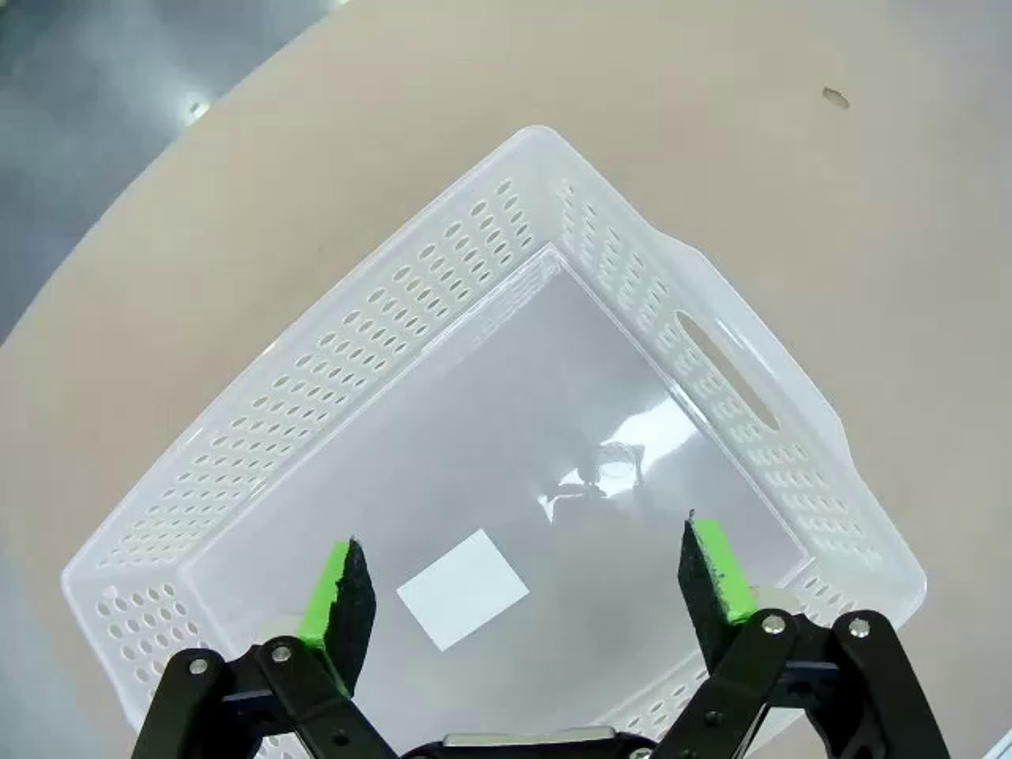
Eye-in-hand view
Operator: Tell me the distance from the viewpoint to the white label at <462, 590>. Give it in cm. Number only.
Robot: 24.3
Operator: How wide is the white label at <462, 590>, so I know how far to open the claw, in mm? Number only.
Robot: 36
